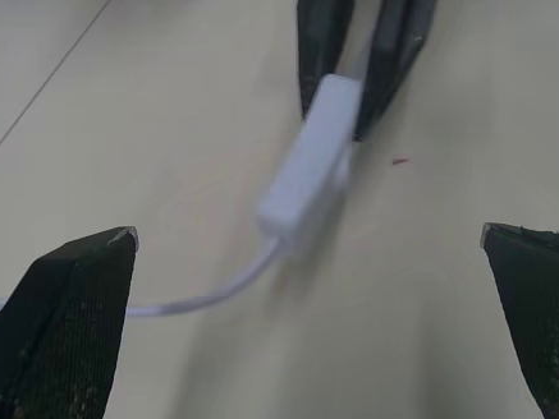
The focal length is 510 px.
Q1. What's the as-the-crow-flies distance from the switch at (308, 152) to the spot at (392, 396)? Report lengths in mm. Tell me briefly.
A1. The straight-line distance between the switch at (308, 152) and the spot at (392, 396) is 82 mm.

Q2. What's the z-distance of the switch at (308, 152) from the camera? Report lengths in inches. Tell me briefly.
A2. The depth of the switch at (308, 152) is 5.3 in.

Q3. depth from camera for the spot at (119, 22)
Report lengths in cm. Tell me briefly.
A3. The depth of the spot at (119, 22) is 34.6 cm.

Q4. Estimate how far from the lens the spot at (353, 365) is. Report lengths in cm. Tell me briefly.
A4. The z-distance from the camera to the spot at (353, 365) is 16.9 cm.

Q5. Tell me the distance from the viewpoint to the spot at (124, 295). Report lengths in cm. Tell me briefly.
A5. The estimated depth of the spot at (124, 295) from the camera is 9.4 cm.

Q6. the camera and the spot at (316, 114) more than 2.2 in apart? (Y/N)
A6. Y

